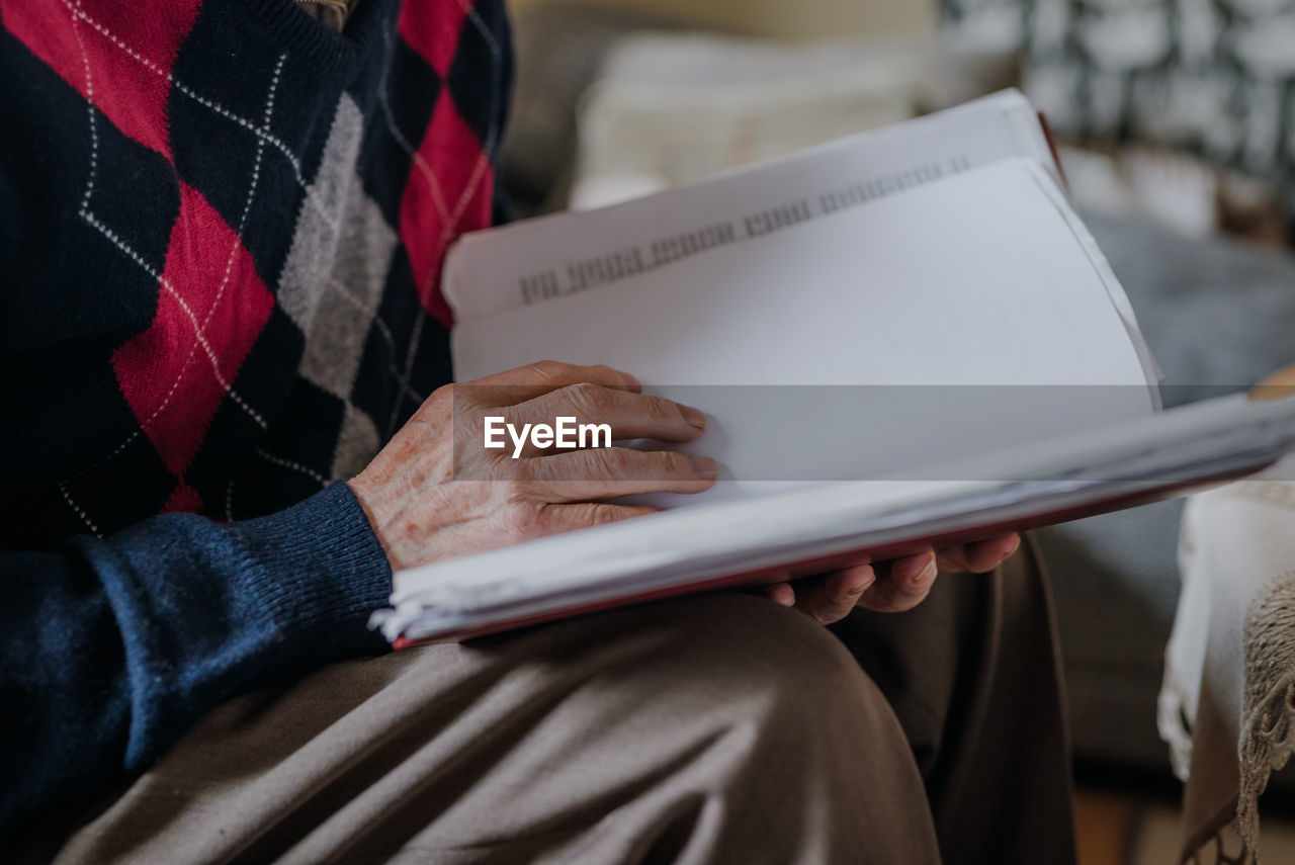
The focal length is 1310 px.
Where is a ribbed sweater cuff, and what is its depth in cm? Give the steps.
Pixel: (322, 574)
Edges: (300, 503), (346, 657)
Size in the image = √((346 - 300)² + (657 - 503)²) = 161 px
Actual size ≈ 6.0 cm
Distance = focal length × actual size / size in the image = 1310 × 6.0 / 161 = 48.8 cm
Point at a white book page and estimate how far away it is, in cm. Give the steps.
Pixel: (861, 325)
Edges: (457, 361), (1125, 320)
Size in the image = √((1125 - 457)² + (361 - 320)²) = 669 px
Actual size ≈ 28.0 cm
Distance = focal length × actual size / size in the image = 1310 × 28.0 / 669 = 54.8 cm
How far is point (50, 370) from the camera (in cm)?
49.8
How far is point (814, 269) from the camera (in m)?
0.58
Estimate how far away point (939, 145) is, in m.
0.61
